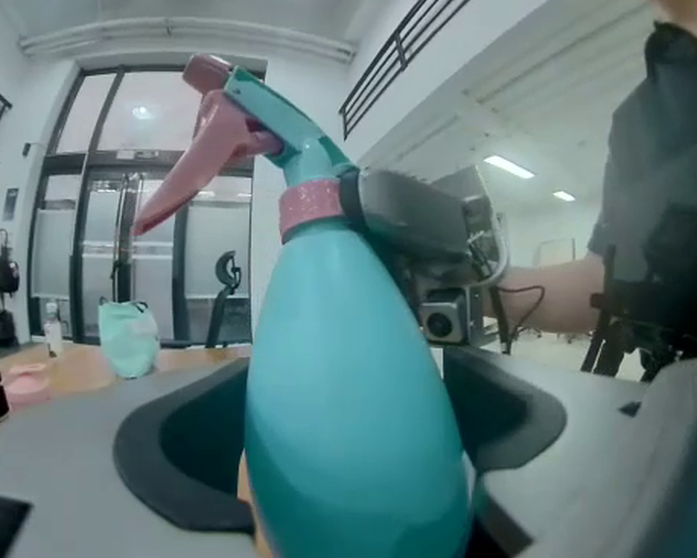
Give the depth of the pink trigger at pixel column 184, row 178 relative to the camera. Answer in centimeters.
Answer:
9.1
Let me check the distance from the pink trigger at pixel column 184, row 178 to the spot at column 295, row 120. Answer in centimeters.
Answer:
6.7
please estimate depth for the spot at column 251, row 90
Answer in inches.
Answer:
3.9
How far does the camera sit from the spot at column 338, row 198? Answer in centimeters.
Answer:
8.3
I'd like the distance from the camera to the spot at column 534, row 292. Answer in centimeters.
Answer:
20.5
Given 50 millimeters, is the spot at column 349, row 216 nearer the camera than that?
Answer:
No.
